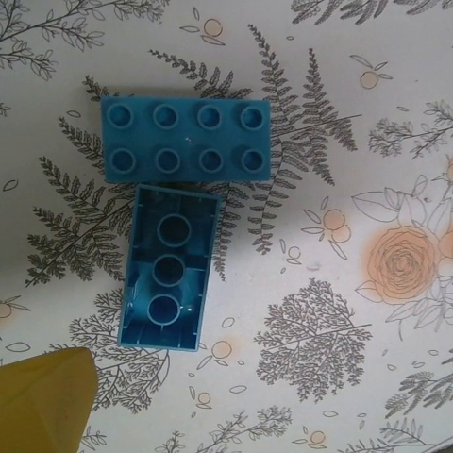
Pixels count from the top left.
The sideways and vertical offset from the gripper's axis to the studs-up brick located at 185,139 is 3.5 cm left and 4.1 cm up.
The fingertips would come level with the hollow-side-up brick located at 169,269 after a forward move of 5.1 cm.
The gripper's remaining advance to be level with the studs-up brick located at 185,139 is 7.0 cm.
Lining my fingers up with the hollow-side-up brick located at 169,269 takes a sideways move of 4.1 cm left.
